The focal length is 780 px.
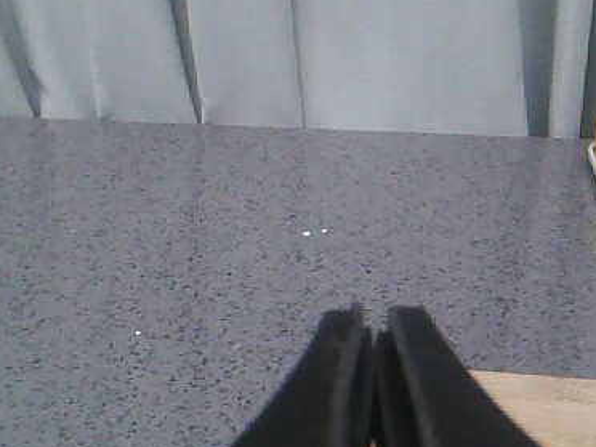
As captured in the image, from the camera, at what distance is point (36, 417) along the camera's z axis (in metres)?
0.37

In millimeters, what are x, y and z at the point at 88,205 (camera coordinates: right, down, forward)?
(-141, -13, 551)

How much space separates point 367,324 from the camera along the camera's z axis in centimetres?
42.1

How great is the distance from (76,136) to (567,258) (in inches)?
15.89

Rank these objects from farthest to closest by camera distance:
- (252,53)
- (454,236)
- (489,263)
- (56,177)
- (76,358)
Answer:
(252,53) > (56,177) > (454,236) > (489,263) > (76,358)

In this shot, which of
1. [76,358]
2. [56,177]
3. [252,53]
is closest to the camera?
[76,358]

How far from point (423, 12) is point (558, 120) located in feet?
0.49

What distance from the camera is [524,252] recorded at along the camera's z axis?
0.48 metres

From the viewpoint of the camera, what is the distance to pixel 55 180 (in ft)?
1.93

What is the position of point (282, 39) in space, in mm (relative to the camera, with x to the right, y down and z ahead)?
(-12, -149, 630)

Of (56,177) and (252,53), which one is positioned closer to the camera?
(56,177)

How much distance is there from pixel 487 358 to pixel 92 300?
217 mm

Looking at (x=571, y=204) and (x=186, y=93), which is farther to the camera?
(x=186, y=93)

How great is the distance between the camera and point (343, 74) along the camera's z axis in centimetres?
64.8

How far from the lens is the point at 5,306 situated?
447 mm

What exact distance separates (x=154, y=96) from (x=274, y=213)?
0.20 meters

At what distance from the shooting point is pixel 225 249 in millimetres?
494

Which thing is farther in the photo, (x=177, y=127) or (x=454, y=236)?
(x=177, y=127)

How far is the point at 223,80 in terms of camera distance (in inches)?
25.68

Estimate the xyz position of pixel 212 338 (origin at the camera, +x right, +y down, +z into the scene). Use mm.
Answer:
(-43, 59, 415)

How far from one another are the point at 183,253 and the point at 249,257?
41 mm

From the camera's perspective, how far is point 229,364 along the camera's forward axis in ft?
1.30

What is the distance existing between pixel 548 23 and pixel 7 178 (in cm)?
43.3
